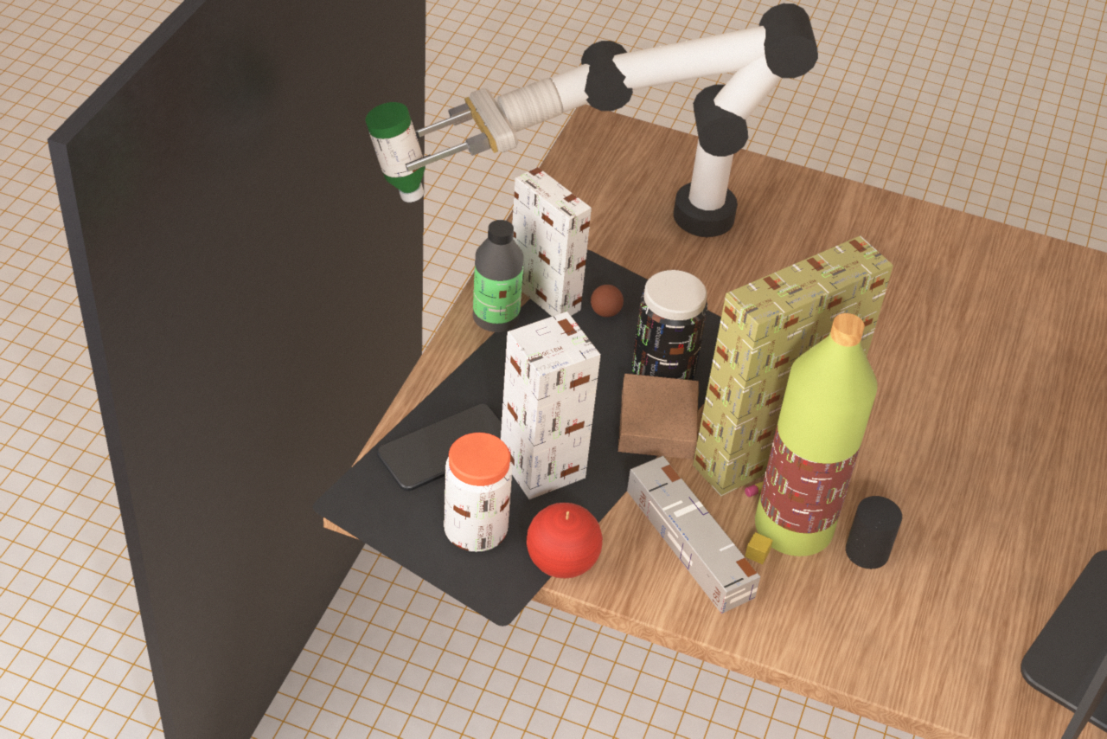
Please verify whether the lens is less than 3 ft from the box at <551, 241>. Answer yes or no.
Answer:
No
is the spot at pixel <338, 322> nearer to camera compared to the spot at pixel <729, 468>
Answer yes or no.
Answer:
No
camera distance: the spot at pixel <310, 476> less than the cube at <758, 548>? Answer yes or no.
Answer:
No
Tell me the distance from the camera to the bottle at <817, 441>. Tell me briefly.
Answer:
Roughly 5.5 ft.
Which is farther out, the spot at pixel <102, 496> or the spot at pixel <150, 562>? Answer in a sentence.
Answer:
The spot at pixel <102, 496> is further away.
